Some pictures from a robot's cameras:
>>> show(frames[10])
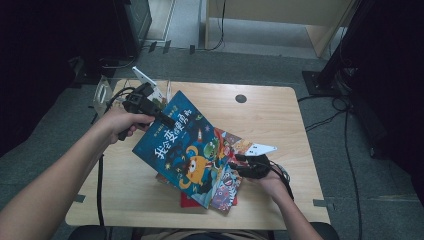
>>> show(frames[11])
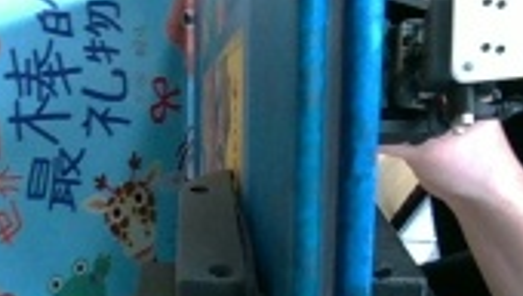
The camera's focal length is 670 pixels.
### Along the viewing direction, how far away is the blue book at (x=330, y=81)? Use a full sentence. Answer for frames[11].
The blue book at (x=330, y=81) sits 2.8 inches from the camera.

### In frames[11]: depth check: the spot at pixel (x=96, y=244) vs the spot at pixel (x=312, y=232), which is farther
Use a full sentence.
Between the spot at pixel (x=96, y=244) and the spot at pixel (x=312, y=232), the more distant from the lens is the spot at pixel (x=96, y=244).

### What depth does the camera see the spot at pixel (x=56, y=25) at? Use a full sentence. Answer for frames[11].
Measured from the camera, the spot at pixel (x=56, y=25) is 11.3 inches away.

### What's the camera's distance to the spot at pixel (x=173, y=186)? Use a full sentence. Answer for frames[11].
The spot at pixel (x=173, y=186) appears at a camera distance of 13.5 inches.

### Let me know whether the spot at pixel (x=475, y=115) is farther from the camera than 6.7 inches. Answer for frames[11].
Yes.

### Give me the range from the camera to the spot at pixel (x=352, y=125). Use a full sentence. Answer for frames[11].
The spot at pixel (x=352, y=125) lies at roughly 2.7 inches from the camera.

